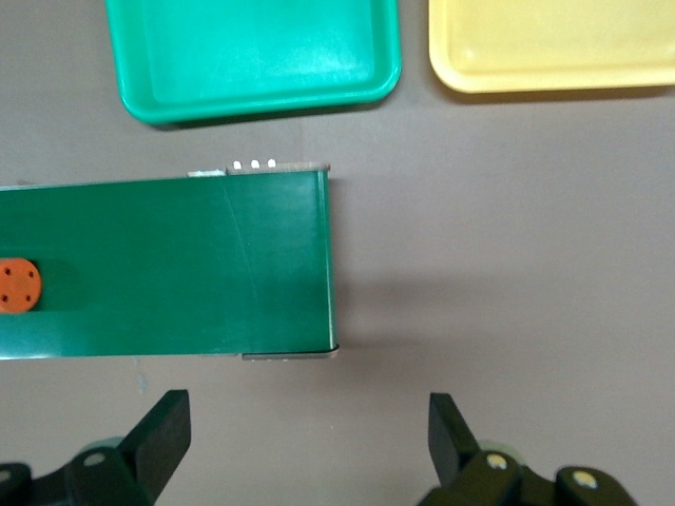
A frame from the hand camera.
Pixel x=214, y=443 sits four hundred thirty-nine millimetres from the camera.
Between pixel x=31, y=58 and pixel x=70, y=448, the one closer to the camera is pixel x=31, y=58.
From the camera's viewpoint, the farther of pixel x=467, y=44 and pixel x=98, y=378 is pixel x=98, y=378.
Of pixel x=200, y=394 and pixel x=291, y=102, the one nearer the lens is pixel x=291, y=102.
As the crow flies, pixel x=291, y=102 to pixel x=70, y=448 is four hundred forty-three millimetres.
